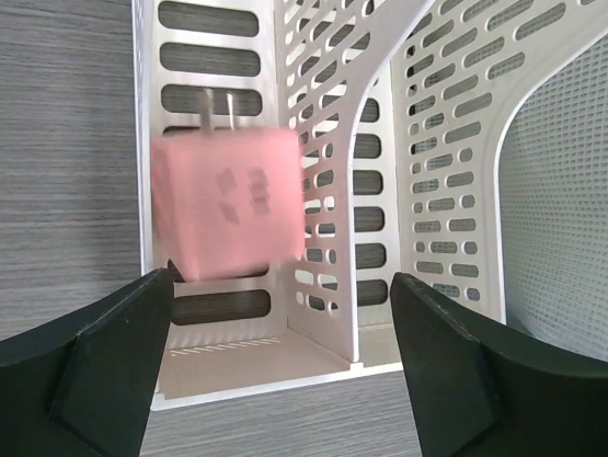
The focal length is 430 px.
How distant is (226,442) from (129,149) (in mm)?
175

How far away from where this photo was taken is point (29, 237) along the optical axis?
21.2 cm

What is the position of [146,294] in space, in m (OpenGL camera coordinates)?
(-0.045, -0.019, -0.119)

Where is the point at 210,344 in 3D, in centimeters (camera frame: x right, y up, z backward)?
(-5.3, -6.6, -24.1)

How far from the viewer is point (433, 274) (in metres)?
0.26

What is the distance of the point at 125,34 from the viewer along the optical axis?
23.3 cm

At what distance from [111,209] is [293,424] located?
0.17 m

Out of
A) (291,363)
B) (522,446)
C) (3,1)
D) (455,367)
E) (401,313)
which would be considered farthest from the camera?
(3,1)

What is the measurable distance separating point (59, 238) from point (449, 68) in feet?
0.75

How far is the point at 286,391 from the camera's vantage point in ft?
0.85

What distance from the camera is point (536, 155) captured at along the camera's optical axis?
20.3 centimetres

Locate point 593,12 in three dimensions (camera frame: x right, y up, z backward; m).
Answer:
(0.109, 0.082, -0.165)

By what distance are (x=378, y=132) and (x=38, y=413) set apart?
0.833ft

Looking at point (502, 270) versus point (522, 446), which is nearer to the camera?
point (522, 446)

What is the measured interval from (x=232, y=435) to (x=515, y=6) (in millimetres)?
266

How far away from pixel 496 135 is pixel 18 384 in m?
0.21

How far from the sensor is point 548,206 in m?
0.20

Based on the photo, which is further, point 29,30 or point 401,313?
point 29,30

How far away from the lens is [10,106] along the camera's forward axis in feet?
0.69

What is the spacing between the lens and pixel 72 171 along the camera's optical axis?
0.22m

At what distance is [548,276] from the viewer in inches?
7.68

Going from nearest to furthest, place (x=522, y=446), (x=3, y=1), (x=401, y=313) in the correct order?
(x=522, y=446) < (x=401, y=313) < (x=3, y=1)
